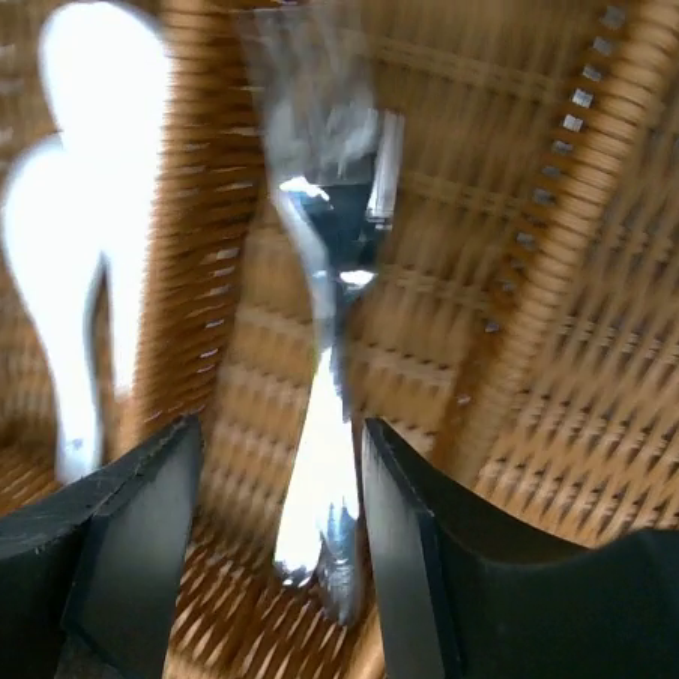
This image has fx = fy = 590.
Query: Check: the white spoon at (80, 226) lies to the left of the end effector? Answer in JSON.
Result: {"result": true}
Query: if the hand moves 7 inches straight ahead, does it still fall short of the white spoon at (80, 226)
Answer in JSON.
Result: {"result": false}
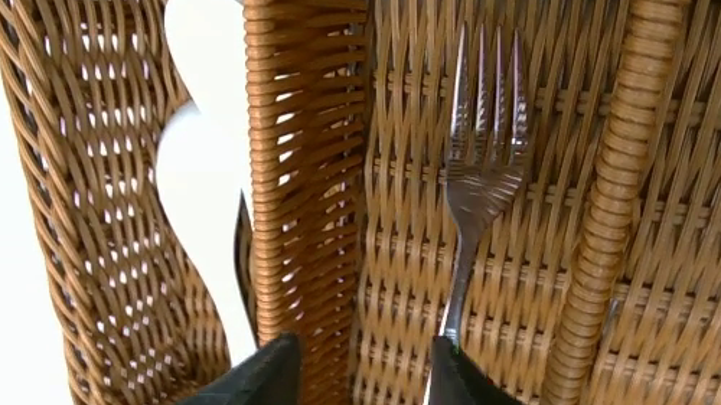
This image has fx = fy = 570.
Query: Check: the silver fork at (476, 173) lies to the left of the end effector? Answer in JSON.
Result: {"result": false}
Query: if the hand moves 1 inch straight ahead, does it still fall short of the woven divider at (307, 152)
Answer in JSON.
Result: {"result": true}
